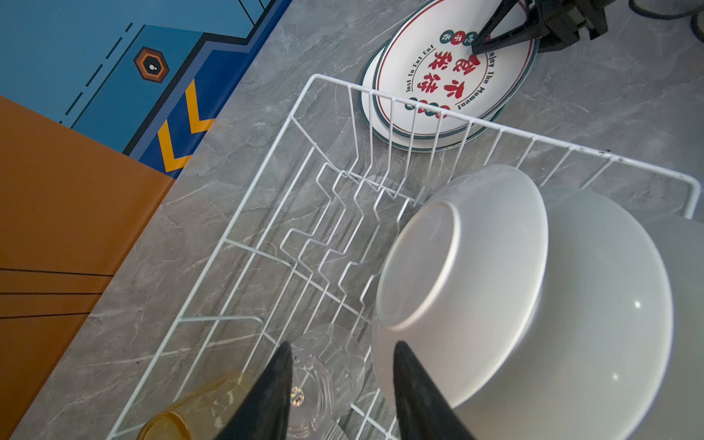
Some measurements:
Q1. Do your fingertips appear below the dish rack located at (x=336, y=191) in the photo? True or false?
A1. True.

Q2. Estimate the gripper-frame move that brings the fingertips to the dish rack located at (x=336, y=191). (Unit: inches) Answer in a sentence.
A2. The hand-frame displacement from the fingertips to the dish rack located at (x=336, y=191) is 0.3 in to the left, 1.7 in down and 10.9 in forward.

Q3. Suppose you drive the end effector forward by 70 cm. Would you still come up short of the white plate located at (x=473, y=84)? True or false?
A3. False

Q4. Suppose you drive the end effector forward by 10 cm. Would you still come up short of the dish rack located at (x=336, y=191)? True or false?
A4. True

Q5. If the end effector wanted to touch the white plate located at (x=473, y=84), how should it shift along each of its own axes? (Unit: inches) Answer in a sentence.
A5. The TCP reaches the white plate located at (x=473, y=84) after a tool-frame translation of 6.8 in to the right, 3.4 in up and 11.6 in forward.

